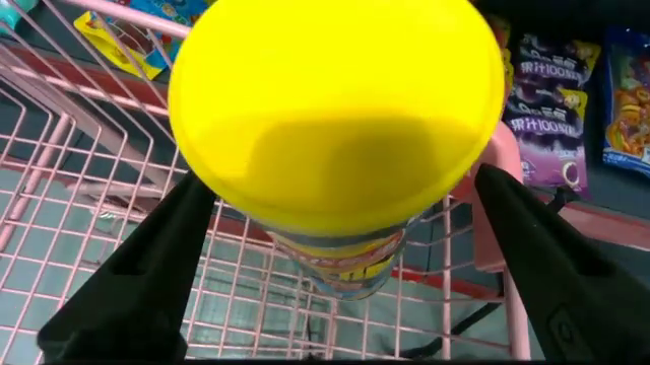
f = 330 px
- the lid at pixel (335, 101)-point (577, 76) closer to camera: The lid at pixel (335, 101)
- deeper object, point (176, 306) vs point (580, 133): Point (580, 133)
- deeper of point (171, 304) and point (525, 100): Point (525, 100)
